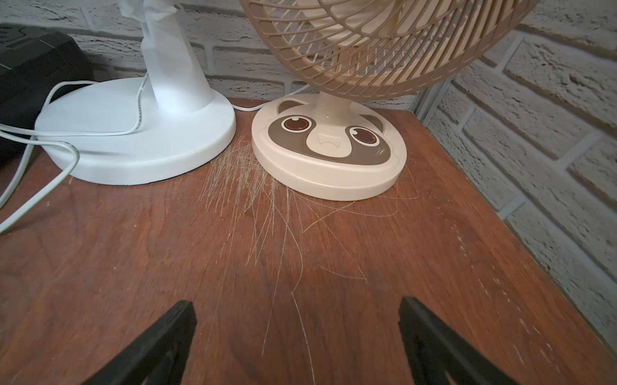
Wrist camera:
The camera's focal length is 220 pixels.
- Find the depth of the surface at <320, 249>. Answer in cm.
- About 19.6 centimetres
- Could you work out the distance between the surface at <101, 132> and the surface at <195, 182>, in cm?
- About 10.7 centimetres
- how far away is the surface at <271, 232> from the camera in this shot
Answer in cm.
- About 20.3 centimetres
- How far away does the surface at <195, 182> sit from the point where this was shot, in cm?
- About 23.6 centimetres
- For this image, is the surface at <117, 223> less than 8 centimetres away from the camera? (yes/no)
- No
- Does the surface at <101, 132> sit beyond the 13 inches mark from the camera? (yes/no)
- No
